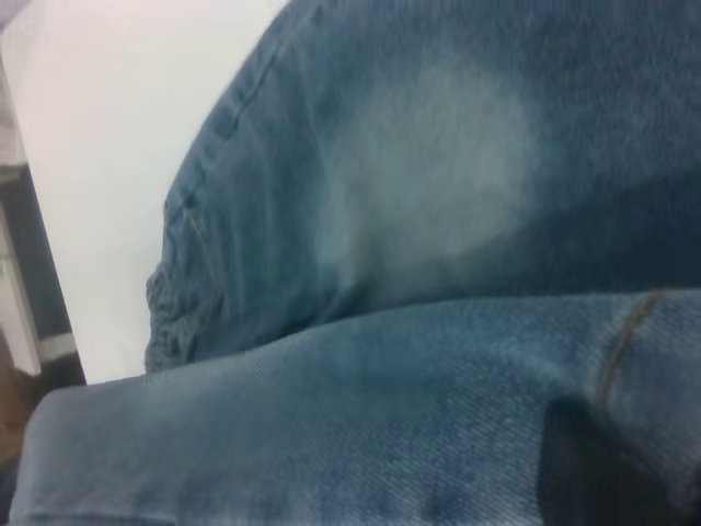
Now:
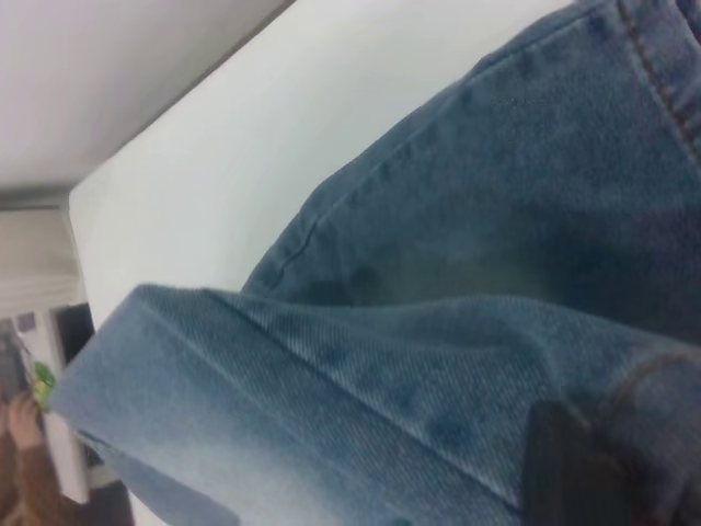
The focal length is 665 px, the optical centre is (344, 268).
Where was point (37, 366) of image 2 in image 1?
out of view
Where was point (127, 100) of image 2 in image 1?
out of view
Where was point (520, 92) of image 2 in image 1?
out of view
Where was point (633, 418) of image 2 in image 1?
on the gripper
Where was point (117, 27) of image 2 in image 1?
out of view
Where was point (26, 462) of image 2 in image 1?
out of view
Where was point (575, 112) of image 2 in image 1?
out of view
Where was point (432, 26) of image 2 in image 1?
out of view
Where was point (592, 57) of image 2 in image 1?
out of view
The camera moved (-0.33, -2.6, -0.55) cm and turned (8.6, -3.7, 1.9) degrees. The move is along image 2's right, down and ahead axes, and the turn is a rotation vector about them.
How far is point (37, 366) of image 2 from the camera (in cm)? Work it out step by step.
In image 1: out of view, so can't triangulate
Estimated depth: about 179.8 cm
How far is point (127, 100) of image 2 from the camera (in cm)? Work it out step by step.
In image 1: out of view, so can't triangulate
Estimated depth: about 64.7 cm
